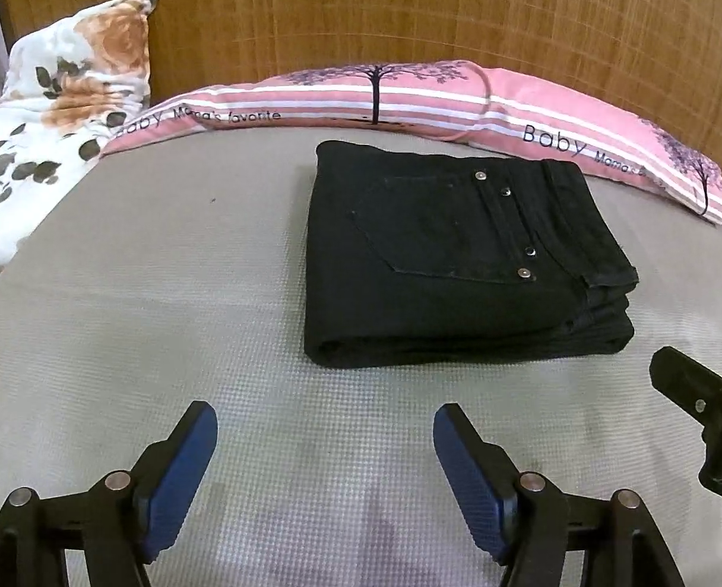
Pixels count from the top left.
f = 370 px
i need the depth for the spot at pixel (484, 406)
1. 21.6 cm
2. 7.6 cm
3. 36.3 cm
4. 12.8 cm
1
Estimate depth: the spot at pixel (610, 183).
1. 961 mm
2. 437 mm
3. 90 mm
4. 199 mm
2
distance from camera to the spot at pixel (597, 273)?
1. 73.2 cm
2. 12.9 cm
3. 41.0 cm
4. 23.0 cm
4
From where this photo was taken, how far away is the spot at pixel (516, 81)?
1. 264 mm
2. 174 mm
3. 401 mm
3
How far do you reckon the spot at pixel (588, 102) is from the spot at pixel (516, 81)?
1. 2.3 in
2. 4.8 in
2
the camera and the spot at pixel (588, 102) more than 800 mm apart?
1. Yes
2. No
2
